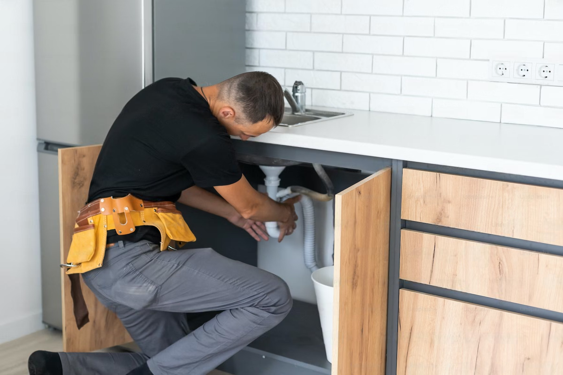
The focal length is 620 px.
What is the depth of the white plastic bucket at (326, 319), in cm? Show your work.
Edge pixels: (328, 266), (328, 361)
Physical size: about 33.2 cm
Size in the image = 361 - 266 = 95 px
Distance from the camera = focal length * physical size / size in the image = 620 * 33.2 / 95 = 216.7 cm
